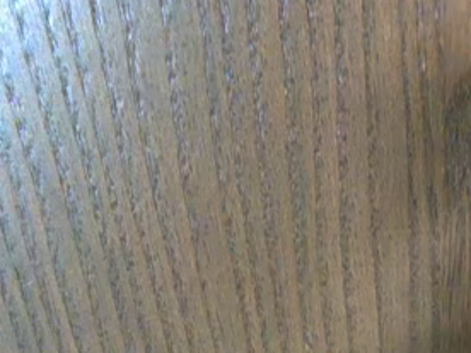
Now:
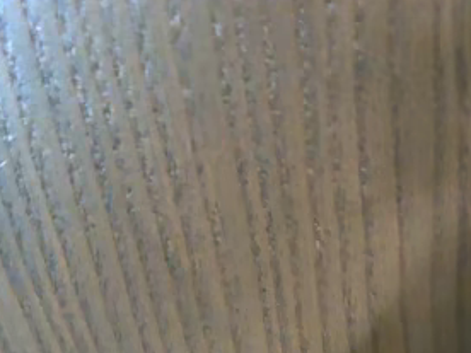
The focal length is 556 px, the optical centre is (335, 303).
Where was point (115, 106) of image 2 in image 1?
[130, 235]
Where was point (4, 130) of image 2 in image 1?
[32, 255]
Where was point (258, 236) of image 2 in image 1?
[253, 339]
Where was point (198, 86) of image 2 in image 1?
[203, 218]
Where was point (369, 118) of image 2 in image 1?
[352, 242]
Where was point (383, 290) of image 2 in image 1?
out of view
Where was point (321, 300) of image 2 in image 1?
out of view
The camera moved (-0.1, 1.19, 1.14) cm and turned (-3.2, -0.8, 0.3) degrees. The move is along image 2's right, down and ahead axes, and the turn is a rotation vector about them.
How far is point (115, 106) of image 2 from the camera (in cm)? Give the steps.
In image 1: (130, 235)
Lens distortion: small
Without the rotation = (130, 235) rotated by (3.2, 0.8, -0.3) degrees = (137, 205)
Shift in y = 205 - 106 = 99 px
Pixels from centre = 205 - 303 = -98 px
Depth = (focal length · move down - pixels from centre · move ahead) / shift = (556 · 1.19 - (-98) · 1.14) / 99 = (661.64 - (-111.72)) / 99 = 773.36 / 99 = 7.8 cm
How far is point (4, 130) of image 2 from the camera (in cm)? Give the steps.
In image 1: (32, 255)
Lens distortion: small
Without the rotation = (32, 255) rotated by (3.2, 0.8, -0.3) degrees = (40, 226)
Shift in y = 226 - 130 = 96 px
Pixels from centre = 226 - 303 = -77 px
Depth = (focal length · move down - pixels from centre · move ahead) / shift = (556 · 1.19 - (-77) · 1.14) / 96 = (661.64 - (-87.78)) / 96 = 749.42 / 96 = 7.8 cm
